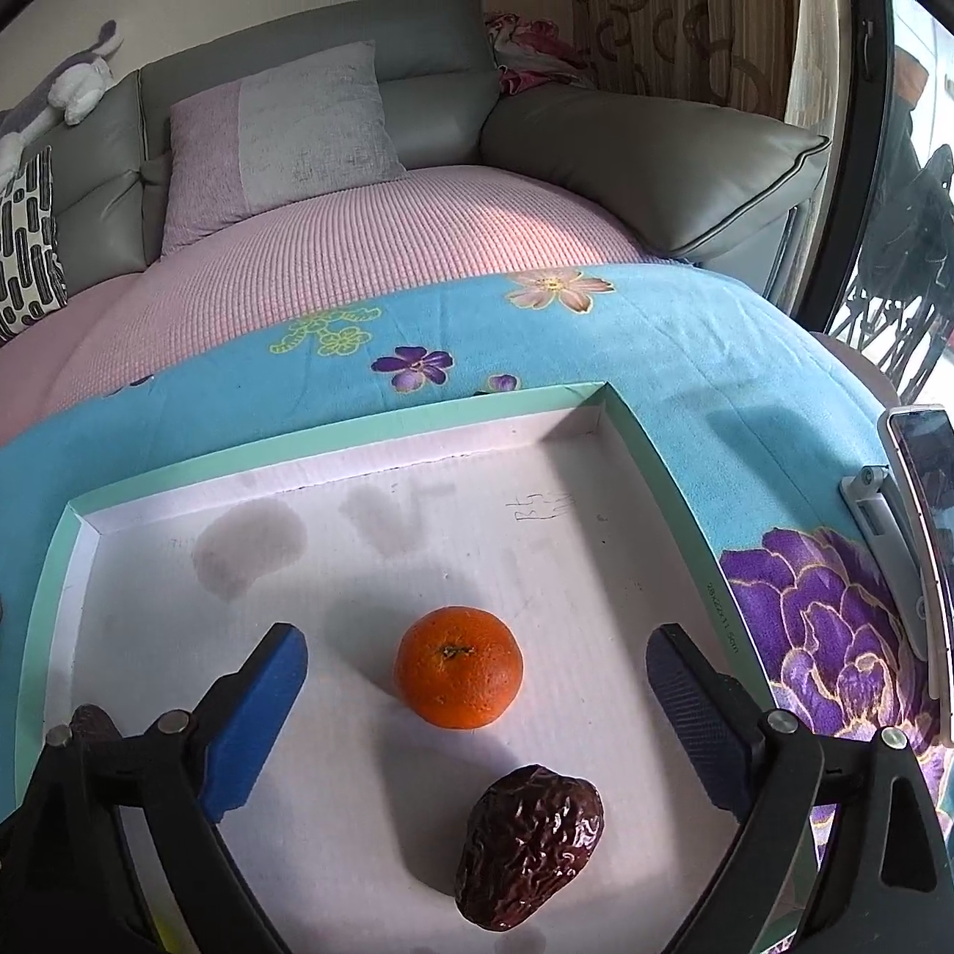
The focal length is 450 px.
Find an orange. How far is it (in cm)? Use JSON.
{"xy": [457, 666], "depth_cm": 12.1}
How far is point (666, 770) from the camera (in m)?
0.123
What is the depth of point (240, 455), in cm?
18.7
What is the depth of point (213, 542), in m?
0.188
